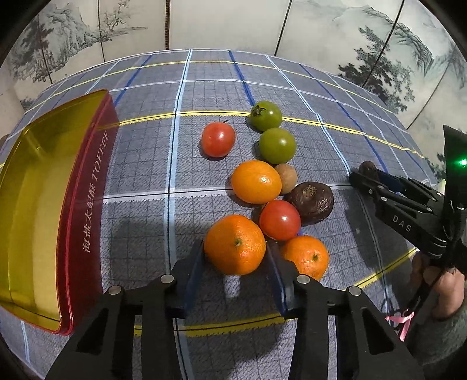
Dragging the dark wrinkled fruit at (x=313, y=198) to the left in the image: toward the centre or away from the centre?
toward the centre
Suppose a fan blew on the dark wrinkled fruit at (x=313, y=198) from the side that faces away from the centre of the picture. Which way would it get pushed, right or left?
left
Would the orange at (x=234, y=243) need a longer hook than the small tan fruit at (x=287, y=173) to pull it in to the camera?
no
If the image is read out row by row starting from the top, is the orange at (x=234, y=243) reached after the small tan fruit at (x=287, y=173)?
yes
